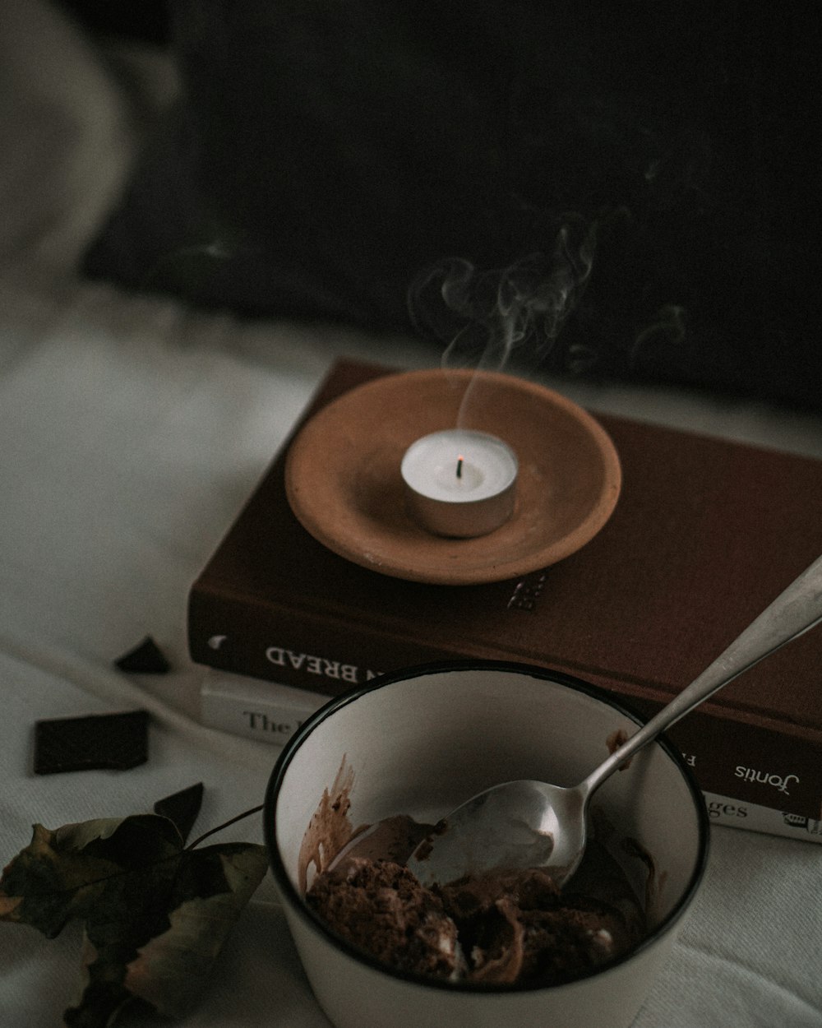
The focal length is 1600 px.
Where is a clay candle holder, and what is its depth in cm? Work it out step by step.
Position in the image: (417, 409)
Opposite edges: (288, 474), (621, 477)
Size in the image = √((621 − 288)² + (477 − 474)²) = 333 px
True size ≈ 11.3 cm
Distance = focal length × true size ÷ size in the image = 1600 × 11.3 ÷ 333 = 54.3 cm
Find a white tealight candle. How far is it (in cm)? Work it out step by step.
Position in the image: (459, 482)
Opposite edges: (401, 470), (514, 492)
Size in the image = √((514 − 401)² + (492 − 470)²) = 115 px
True size ≈ 3.8 cm
Distance = focal length × true size ÷ size in the image = 1600 × 3.8 ÷ 115 = 52.9 cm
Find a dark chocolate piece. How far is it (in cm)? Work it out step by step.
Position in the image: (91, 743)
Opposite edges: (34, 749), (147, 736)
Size in the image = √((147 − 34)² + (749 − 736)²) = 114 px
True size ≈ 3.7 cm
Distance = focal length × true size ÷ size in the image = 1600 × 3.7 ÷ 114 = 51.9 cm
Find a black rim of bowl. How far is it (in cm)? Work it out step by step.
Position in the image: (469, 666)
Opposite edges: (263, 811), (707, 830)
Size in the image = √((707 − 263)² + (830 − 811)²) = 444 px
True size ≈ 12.0 cm
Distance = focal length × true size ÷ size in the image = 1600 × 12.0 ÷ 444 = 43.2 cm
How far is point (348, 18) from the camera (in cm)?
66.5
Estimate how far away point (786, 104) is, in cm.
59.3
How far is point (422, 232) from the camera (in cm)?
66.8
